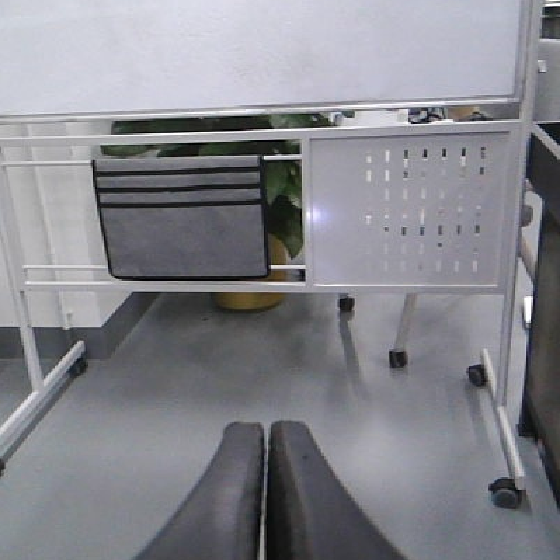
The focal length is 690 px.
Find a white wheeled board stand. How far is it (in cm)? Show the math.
Pixel: (413, 205)
Opposite edges: (2, 244), (517, 244)
Span in the image = 517 − 2 = 515 px
Real span ≈ 120.8 cm
Distance = focal length × real span ÷ span in the image = 690 × 120.8 ÷ 515 = 161.8 cm
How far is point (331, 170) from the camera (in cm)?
151.6
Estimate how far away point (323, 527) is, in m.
0.083
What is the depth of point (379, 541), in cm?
7.9
